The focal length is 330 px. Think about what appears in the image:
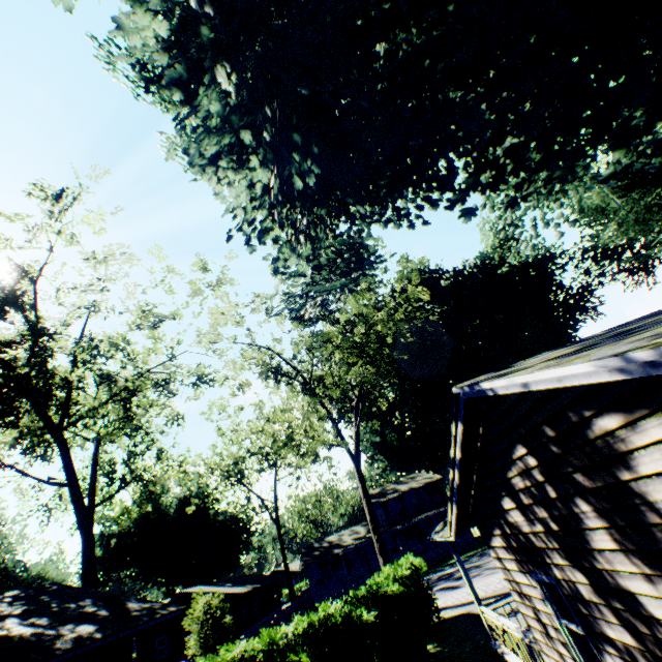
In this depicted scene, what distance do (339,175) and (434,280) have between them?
1345 inches

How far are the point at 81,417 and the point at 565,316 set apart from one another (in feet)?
121

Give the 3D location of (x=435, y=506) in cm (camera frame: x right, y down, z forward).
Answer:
(1366, 2281, 4306)

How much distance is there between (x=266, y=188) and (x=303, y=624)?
20650mm

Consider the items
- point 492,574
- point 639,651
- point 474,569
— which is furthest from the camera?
point 474,569

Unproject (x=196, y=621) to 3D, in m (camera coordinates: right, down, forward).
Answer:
(-8.20, 17.63, 20.11)

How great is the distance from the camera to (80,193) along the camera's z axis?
543 inches

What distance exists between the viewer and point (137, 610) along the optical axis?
877cm

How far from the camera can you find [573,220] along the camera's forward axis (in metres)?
9.88

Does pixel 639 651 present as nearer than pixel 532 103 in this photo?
Yes

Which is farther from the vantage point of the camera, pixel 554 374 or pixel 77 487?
pixel 77 487

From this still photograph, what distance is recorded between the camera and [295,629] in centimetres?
1698

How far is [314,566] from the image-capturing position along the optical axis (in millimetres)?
42000

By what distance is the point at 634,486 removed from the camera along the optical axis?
3.57 metres

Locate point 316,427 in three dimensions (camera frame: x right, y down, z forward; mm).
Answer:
(-1096, 7067, 24188)

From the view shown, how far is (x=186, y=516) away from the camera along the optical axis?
53.8 meters

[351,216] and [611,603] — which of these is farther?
[351,216]

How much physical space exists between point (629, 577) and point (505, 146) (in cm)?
1260

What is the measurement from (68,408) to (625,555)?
1934cm

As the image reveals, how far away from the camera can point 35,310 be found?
15.1 meters

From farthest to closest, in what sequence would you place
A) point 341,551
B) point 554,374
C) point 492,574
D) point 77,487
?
point 341,551 → point 492,574 → point 77,487 → point 554,374

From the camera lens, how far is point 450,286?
3378 centimetres

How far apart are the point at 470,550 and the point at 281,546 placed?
28.1m
